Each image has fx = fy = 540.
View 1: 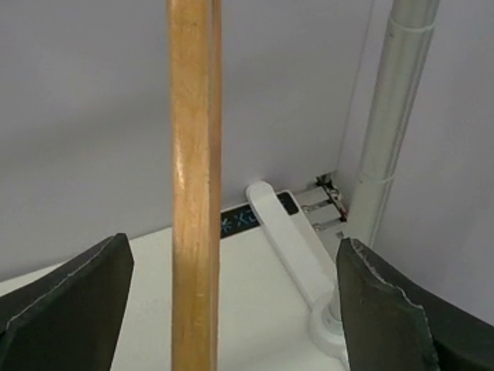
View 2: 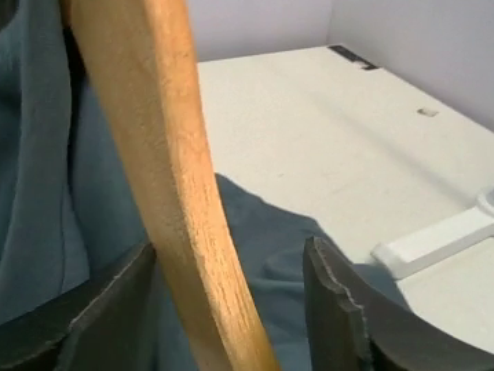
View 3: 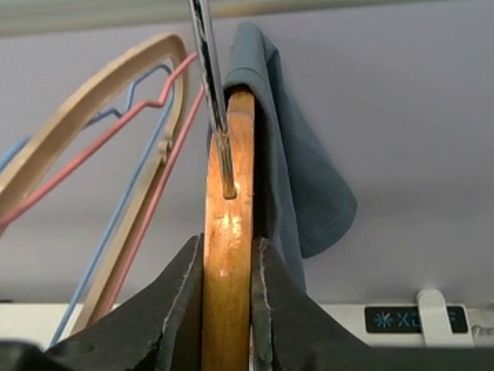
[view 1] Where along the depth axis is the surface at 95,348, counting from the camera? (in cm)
12.0

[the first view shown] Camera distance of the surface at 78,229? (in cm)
57.2

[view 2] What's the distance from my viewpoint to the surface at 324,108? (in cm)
77.7

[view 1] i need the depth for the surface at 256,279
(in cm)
57.9

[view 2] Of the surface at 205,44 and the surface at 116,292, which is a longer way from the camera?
surface at 205,44

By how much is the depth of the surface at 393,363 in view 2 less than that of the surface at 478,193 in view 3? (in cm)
41.7

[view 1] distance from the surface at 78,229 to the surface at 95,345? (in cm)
47.4

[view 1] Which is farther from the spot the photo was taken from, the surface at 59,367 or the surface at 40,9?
surface at 40,9

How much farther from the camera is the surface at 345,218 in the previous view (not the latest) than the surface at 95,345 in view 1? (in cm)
44.4

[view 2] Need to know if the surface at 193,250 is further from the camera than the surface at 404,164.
no

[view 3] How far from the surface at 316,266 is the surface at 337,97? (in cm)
23.6

